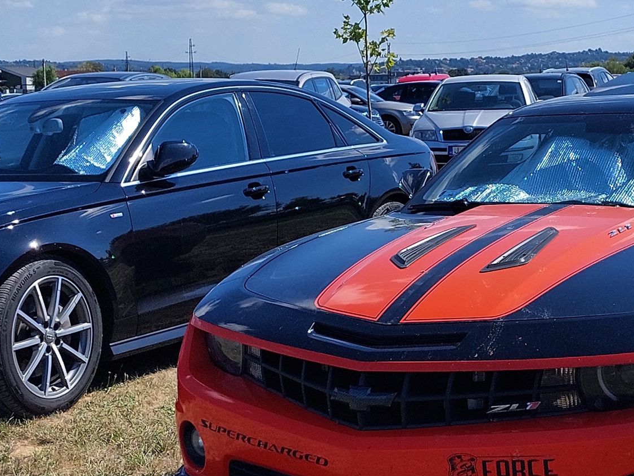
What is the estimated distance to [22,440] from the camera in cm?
549

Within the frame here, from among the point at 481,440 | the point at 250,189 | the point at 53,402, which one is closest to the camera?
the point at 481,440

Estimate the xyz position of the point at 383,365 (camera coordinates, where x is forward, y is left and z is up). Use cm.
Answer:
(326, -18, -33)

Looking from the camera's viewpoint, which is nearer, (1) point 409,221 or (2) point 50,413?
(1) point 409,221

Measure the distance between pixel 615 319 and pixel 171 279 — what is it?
3.56 m

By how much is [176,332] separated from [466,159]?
212 centimetres

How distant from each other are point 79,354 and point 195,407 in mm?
2292

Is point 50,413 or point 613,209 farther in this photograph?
point 50,413

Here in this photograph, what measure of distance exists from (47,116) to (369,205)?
1980mm

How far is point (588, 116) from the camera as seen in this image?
4694 millimetres

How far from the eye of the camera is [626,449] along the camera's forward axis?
3.05 m

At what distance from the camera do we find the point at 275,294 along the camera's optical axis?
3781mm

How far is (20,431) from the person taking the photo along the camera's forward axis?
5.58 meters

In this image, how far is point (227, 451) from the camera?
3691 mm

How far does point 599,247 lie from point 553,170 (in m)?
0.93

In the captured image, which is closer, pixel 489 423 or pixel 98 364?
pixel 489 423

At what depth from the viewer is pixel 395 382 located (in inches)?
129

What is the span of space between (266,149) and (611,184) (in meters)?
3.11

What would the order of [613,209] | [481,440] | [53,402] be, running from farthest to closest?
[53,402]
[613,209]
[481,440]

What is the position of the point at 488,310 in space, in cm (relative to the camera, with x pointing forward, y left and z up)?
(332, -46, -20)

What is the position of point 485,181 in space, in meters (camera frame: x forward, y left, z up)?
(4.72, -0.65, 0.22)

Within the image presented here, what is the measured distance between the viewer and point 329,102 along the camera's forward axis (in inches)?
308

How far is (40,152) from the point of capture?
6.59 metres
